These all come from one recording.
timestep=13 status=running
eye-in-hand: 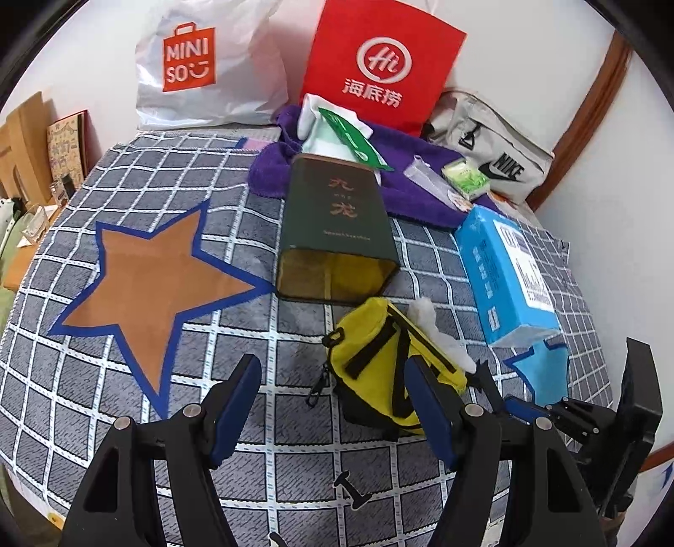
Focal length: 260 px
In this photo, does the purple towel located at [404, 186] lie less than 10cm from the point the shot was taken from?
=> no
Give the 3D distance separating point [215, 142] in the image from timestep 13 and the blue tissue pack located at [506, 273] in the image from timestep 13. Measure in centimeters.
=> Looks like 38.7cm.
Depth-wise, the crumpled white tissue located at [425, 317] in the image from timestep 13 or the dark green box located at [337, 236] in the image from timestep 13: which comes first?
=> The dark green box sits closer.
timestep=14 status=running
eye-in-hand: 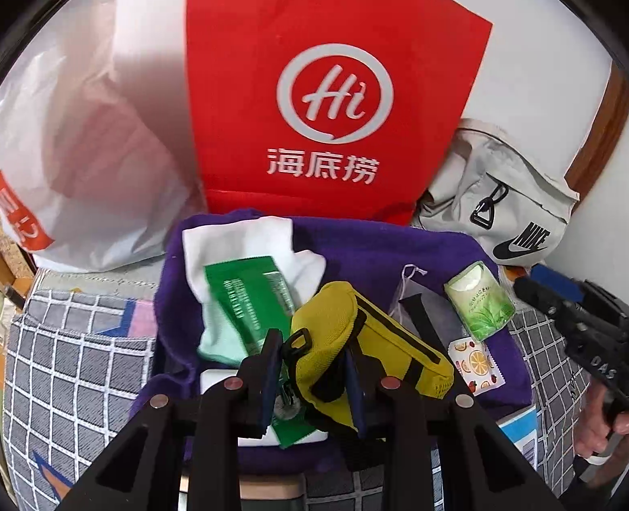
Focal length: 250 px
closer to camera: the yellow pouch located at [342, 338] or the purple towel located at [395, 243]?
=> The yellow pouch is nearer.
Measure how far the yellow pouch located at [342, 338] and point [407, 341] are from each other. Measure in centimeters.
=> Looks like 5.7cm.
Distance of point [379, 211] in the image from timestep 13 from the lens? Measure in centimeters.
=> Around 18.7cm.
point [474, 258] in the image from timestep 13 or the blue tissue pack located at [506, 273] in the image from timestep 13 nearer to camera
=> The closer one is the blue tissue pack located at [506, 273] in the image from timestep 13.
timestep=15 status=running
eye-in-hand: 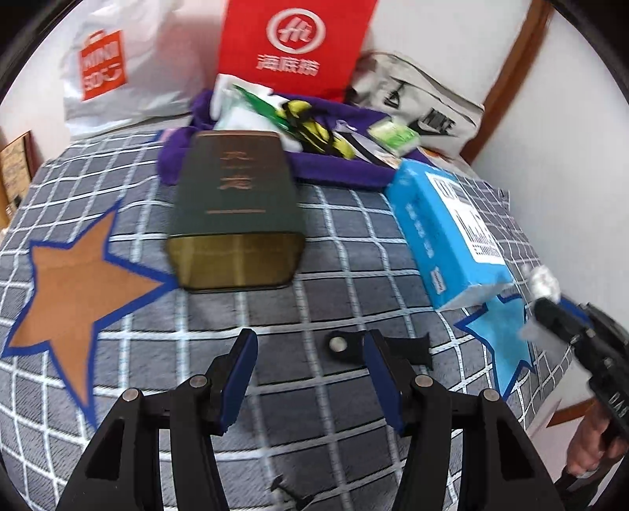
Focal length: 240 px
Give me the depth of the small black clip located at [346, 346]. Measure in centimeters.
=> It's 16.3cm away.
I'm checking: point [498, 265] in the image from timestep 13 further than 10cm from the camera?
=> yes
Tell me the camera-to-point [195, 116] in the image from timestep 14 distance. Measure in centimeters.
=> Looks like 16.0cm.
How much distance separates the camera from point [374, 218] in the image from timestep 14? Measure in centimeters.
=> Estimated at 25.8cm.
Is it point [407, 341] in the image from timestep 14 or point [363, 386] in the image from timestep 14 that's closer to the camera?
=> Closer: point [363, 386] in the image from timestep 14
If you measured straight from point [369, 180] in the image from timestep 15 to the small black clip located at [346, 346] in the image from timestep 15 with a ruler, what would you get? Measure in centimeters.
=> Straight line: 18.3cm.
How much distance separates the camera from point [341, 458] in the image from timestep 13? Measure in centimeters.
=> Depth: 14.4cm.
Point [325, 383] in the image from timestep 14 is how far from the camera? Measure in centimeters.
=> I'd estimate 9.9cm.
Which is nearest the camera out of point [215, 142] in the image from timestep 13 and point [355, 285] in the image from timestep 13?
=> Point [355, 285] in the image from timestep 13.
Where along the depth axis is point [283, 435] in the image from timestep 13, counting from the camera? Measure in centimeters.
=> It's 14.3cm away.
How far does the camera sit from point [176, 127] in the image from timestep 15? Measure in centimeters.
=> Approximately 25.9cm.
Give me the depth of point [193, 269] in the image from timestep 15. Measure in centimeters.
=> I'd estimate 13.3cm.
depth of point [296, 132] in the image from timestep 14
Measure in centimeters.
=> About 18.0cm.
